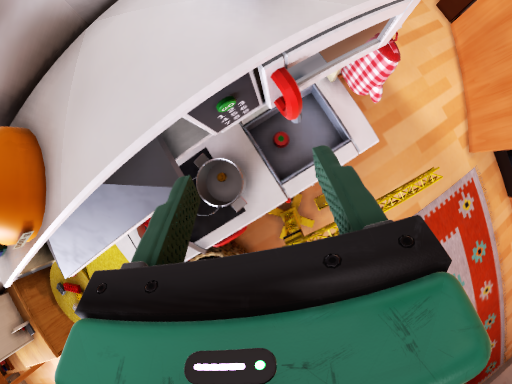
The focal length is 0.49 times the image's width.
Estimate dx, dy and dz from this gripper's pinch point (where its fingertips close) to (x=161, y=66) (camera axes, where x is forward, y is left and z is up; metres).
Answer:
(0.016, 0.073, 0.088)

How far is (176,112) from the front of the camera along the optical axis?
172mm

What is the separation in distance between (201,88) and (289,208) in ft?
3.20

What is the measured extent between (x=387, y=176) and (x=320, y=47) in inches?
41.28

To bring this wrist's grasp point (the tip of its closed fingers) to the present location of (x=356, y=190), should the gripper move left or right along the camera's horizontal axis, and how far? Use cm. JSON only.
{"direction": "right", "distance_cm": 4.4}

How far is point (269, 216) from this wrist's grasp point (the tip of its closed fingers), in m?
1.00

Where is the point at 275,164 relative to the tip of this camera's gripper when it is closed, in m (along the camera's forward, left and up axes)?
(0.461, -0.050, 0.058)

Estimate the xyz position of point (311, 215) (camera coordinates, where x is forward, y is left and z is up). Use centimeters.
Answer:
(112.0, -25.5, -10.8)

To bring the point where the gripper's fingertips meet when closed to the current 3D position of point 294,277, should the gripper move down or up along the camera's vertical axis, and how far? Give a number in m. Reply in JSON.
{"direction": "down", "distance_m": 0.031}

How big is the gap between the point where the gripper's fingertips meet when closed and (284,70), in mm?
103

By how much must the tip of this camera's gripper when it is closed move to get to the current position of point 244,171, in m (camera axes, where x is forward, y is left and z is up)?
(0.423, 0.025, 0.037)

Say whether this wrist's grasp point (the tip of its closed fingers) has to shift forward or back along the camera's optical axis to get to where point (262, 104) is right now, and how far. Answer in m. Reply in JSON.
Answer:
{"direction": "forward", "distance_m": 0.153}

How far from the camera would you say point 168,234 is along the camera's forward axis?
10.7cm

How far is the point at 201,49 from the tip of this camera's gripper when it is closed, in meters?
0.11

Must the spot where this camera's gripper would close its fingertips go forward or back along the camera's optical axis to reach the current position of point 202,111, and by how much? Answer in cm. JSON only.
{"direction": "forward", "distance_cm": 6.4}

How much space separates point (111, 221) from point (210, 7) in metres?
0.28

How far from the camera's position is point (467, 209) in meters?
1.02

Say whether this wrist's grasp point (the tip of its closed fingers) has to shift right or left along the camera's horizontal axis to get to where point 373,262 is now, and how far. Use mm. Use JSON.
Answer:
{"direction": "right", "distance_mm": 30}

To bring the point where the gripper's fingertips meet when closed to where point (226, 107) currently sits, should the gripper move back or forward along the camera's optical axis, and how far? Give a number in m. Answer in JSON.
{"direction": "forward", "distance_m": 0.072}

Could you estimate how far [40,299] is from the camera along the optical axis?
764mm
